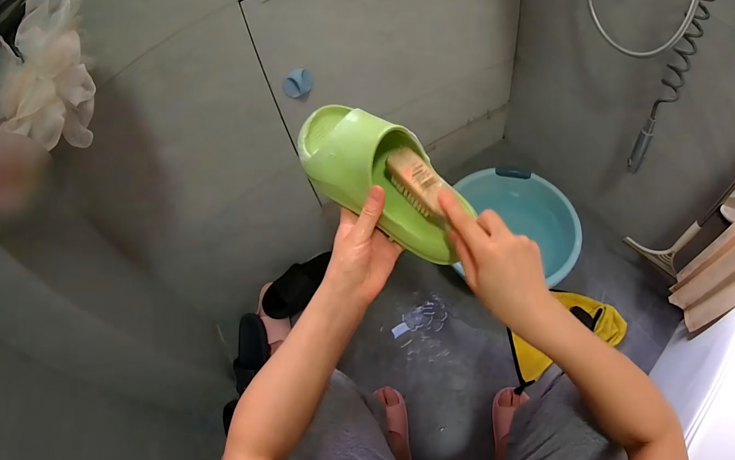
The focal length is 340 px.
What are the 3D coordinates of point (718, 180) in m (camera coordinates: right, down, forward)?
(0.783, -0.116, 0.442)

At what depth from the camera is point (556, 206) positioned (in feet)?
2.583

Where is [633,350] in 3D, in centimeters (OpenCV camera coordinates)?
(67.8, 32.3, 63.5)

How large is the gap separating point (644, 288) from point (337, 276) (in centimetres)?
91.1

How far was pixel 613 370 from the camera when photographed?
0.232 meters

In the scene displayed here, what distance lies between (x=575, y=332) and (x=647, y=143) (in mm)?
633

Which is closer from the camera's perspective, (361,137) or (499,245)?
(499,245)

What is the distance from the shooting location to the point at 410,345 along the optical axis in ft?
2.670

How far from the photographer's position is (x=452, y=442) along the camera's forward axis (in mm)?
644

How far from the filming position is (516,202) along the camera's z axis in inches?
33.95

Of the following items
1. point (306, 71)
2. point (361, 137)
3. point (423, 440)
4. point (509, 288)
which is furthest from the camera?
point (423, 440)

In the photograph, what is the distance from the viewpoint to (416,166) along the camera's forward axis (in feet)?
1.207

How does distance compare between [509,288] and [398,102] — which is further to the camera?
[398,102]

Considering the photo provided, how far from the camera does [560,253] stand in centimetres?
80.5

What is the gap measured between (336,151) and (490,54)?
0.727m

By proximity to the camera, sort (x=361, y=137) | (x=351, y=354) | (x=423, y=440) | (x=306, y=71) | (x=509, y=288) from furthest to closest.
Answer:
(x=351, y=354)
(x=423, y=440)
(x=306, y=71)
(x=361, y=137)
(x=509, y=288)

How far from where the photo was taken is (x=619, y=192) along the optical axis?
726mm

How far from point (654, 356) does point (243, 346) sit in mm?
1101

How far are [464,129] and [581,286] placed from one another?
0.606 metres

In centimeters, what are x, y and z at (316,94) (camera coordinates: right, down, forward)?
(-11.0, -27.4, 64.7)

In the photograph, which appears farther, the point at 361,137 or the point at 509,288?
the point at 361,137

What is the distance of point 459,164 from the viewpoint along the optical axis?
1124mm

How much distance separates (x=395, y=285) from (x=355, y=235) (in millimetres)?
650
